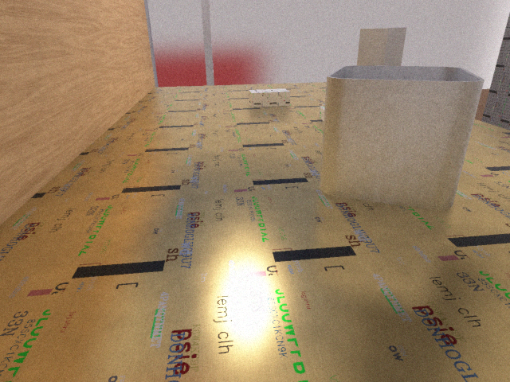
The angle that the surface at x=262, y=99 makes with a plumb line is 0°.
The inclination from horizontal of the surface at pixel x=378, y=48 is 90°.
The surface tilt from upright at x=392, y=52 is 0°.
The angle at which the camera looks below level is 24°.
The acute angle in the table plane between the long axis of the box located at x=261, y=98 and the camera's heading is 81°.
